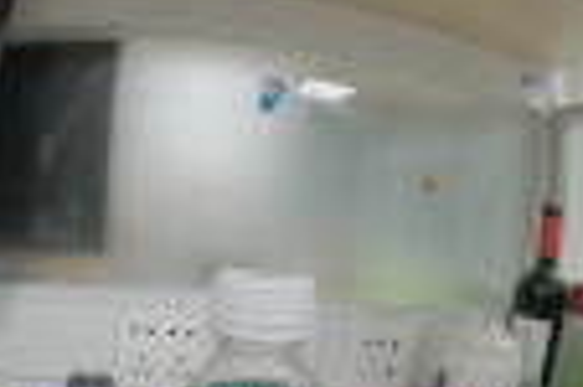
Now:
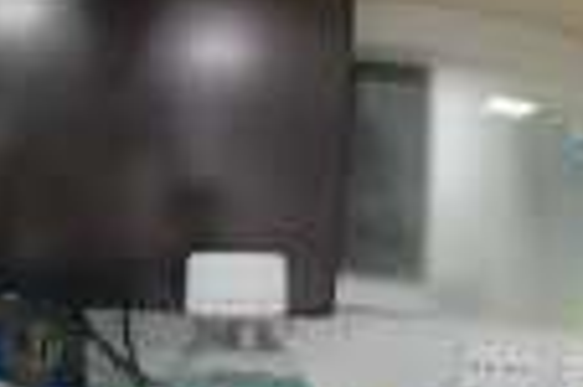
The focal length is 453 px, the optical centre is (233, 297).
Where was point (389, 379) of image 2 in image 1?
[55, 347]
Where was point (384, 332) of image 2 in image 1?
[42, 301]
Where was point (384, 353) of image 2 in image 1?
[46, 321]
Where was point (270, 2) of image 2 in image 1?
out of view
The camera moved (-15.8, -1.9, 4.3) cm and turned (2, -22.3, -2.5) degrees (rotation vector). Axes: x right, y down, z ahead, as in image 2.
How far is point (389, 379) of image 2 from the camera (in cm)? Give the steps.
Same point in image 1: (55, 347)
Lens distortion: too large to triangulate
Depth ≈ 41.7 cm
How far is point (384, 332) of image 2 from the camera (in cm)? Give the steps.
Same point in image 1: (42, 301)
Lens distortion: too large to triangulate
Depth ≈ 40.9 cm
